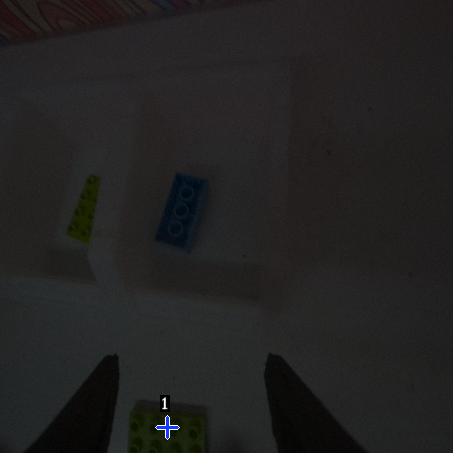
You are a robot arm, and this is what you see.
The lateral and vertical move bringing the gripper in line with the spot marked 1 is 1in left and 5in down.
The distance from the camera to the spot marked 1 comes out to 8in.
